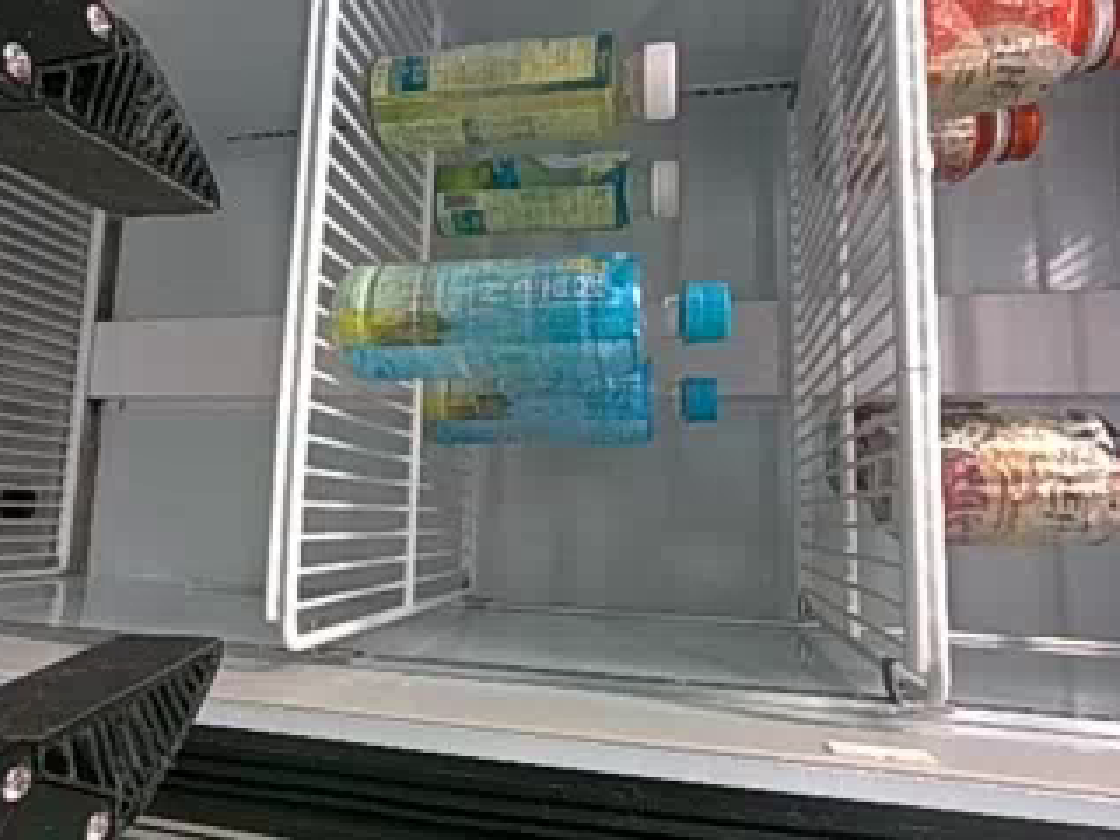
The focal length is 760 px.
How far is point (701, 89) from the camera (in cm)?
68.2
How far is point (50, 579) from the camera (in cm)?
74.8
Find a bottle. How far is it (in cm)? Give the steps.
Position in the image: (547, 89)
Edge pixels: (371, 106), (678, 79)
Span in the image = sqrt((678 - 371)**2 + (106 - 79)**2) = 308 px
Actual span ~ 17.5 cm
Depth = focal length * actual span / span in the image = 760 * 17.5 / 308 = 43.2 cm
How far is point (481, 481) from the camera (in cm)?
71.5
